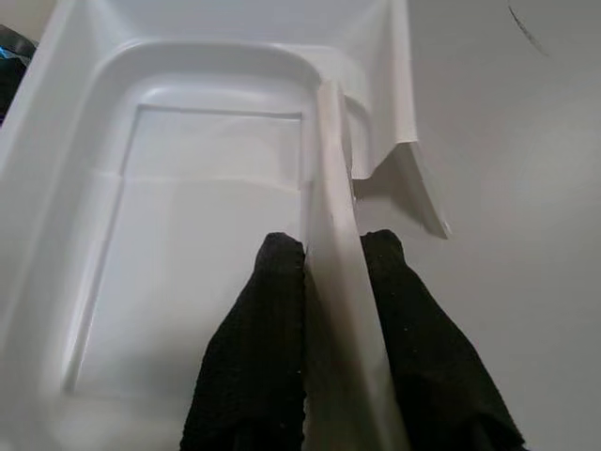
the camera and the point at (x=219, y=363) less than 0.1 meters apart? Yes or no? Yes.
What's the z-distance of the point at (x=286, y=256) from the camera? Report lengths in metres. The point at (x=286, y=256) has a depth from the camera of 0.08 meters.
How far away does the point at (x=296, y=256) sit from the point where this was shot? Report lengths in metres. The distance from the camera to the point at (x=296, y=256) is 0.08 meters.
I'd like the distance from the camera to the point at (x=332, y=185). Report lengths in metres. The camera is separated from the point at (x=332, y=185) by 0.08 meters.
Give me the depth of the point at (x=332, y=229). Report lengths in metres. The camera sees the point at (x=332, y=229) at a depth of 0.08 meters.
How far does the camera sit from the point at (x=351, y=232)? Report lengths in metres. Seen from the camera, the point at (x=351, y=232) lies at a depth of 0.08 meters.
